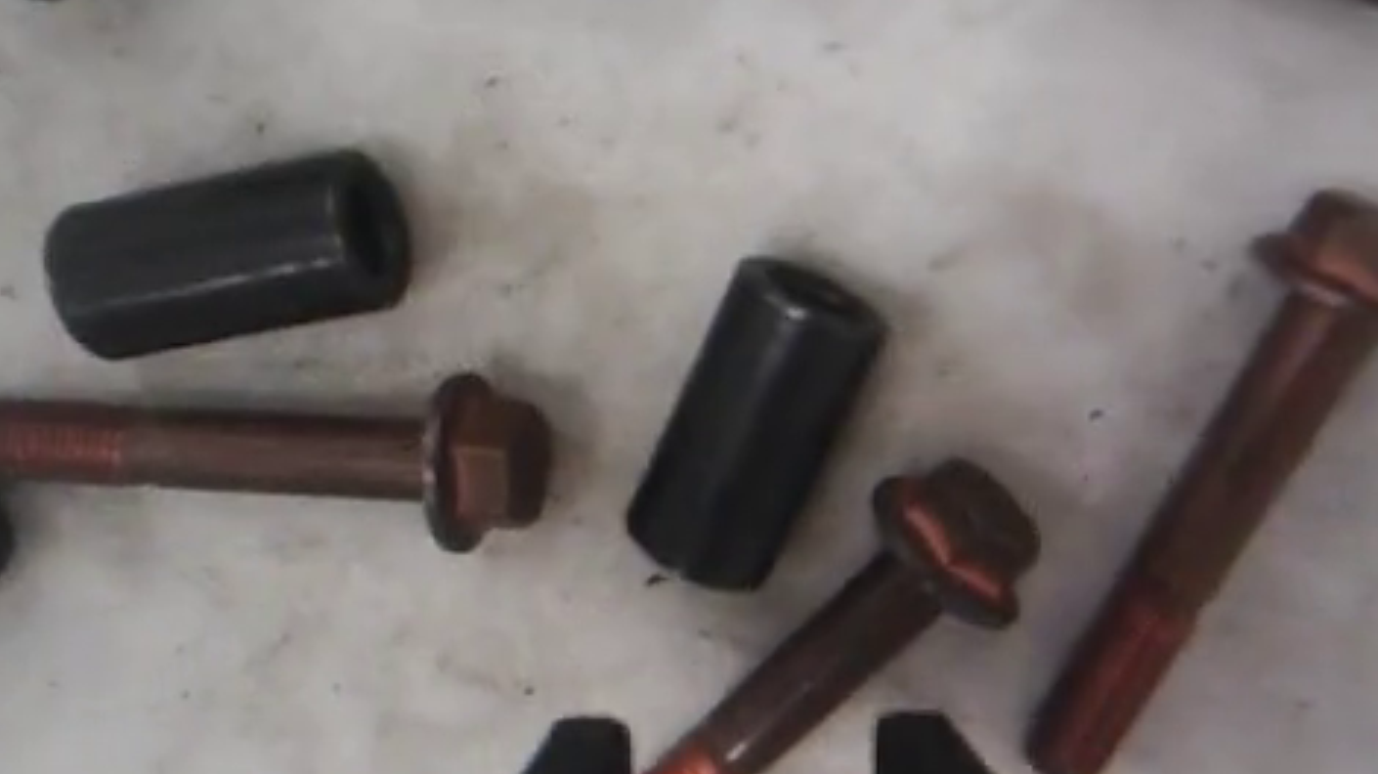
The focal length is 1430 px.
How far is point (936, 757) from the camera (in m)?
0.105
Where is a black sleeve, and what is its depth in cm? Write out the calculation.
Position in the image: (760, 417)
Edge pixels: (686, 578), (826, 274)
Size in the image = √((826 − 686)² + (578 − 274)²) = 335 px
Real size ≈ 3.7 cm
Depth = focal length × real size / size in the image = 1430 × 3.7 / 335 = 15.8 cm
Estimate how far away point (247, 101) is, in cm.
16.1
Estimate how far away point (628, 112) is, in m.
0.158
